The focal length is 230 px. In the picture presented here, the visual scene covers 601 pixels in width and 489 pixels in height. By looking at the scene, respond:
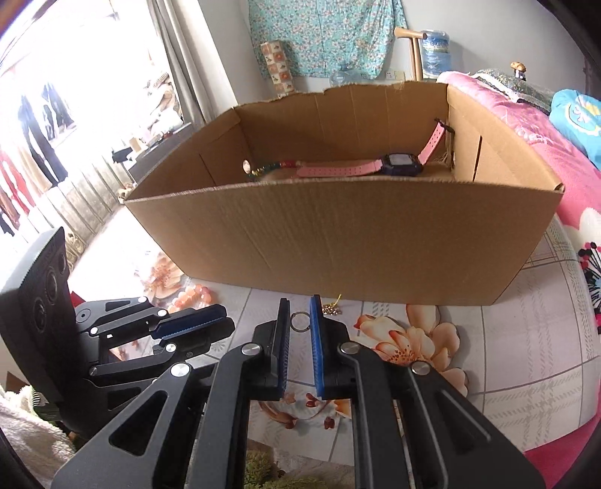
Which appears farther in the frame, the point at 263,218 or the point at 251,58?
the point at 251,58

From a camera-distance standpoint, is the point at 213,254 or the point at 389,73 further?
the point at 389,73

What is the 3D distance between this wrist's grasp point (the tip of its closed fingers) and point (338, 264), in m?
0.04

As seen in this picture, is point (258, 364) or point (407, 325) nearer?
point (258, 364)

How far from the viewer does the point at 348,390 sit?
0.07m

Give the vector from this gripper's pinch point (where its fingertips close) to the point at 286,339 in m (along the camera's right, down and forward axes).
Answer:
(-0.006, 0.002, -0.036)

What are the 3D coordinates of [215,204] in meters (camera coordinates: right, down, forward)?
(-0.046, -0.025, 0.121)

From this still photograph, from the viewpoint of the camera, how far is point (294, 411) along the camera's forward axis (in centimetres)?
13.0

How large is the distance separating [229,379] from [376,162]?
0.943 feet

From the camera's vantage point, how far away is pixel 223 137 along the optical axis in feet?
0.90

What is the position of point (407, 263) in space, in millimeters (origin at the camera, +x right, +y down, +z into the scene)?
(62, 8, 120)

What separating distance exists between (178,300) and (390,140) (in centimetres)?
31.9

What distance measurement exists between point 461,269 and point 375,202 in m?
0.07

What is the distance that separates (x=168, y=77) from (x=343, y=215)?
224.6cm

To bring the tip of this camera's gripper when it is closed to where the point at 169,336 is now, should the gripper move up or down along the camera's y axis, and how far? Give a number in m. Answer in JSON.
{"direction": "down", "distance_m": 0.022}

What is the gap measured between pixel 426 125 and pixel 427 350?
25.4cm

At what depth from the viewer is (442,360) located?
4.85 inches

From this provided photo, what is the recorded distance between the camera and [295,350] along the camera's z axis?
0.16 m

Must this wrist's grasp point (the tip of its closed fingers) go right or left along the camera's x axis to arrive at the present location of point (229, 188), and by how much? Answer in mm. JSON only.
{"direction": "left", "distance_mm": 34}

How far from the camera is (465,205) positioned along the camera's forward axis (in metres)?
0.08

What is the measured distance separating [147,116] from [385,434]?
2.37 m

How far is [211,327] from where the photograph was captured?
14.6 centimetres

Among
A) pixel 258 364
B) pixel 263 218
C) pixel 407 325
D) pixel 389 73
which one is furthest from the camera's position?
pixel 389 73

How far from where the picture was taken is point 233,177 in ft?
1.02

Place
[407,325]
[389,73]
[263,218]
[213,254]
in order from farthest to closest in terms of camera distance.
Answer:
[389,73]
[213,254]
[407,325]
[263,218]

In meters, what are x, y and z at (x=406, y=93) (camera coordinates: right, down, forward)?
(0.130, -0.185, 0.206)

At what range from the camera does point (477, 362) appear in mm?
111
